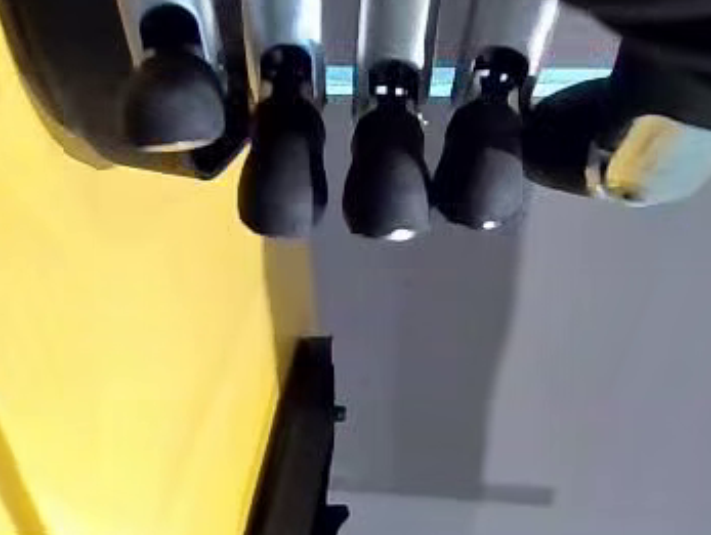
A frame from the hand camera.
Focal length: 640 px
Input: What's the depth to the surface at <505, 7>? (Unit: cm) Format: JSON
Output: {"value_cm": 9.6}
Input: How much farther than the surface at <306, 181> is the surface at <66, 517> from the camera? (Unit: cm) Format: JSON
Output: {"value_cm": 6.0}
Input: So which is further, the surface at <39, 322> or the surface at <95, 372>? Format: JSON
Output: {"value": "surface at <95, 372>"}
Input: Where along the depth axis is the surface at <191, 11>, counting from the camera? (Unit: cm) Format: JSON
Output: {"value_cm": 10.4}
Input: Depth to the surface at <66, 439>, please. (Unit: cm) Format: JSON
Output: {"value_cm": 17.3}
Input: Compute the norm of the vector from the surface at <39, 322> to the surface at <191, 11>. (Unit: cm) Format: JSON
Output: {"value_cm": 9.4}
